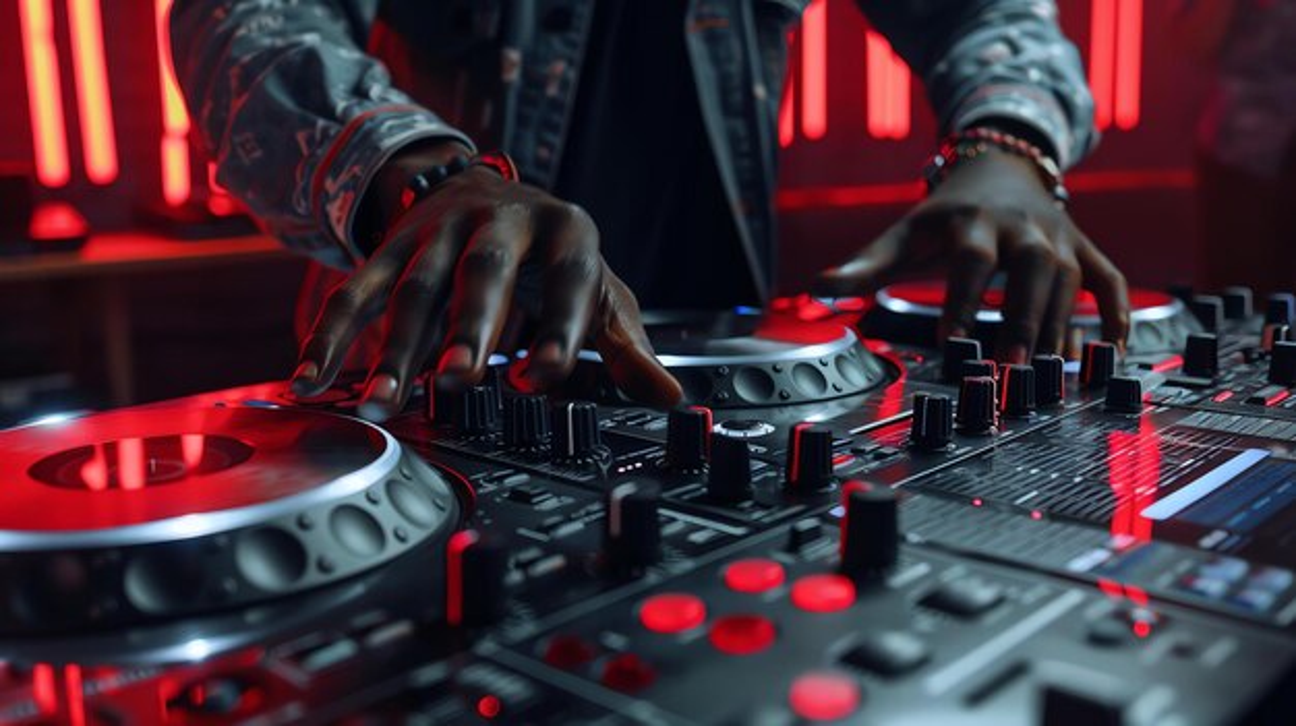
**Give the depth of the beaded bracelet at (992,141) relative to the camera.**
1.06 m.

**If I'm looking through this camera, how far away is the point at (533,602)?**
Maybe 0.60 m.

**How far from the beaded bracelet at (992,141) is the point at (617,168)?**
Roughly 0.27 m in a straight line.

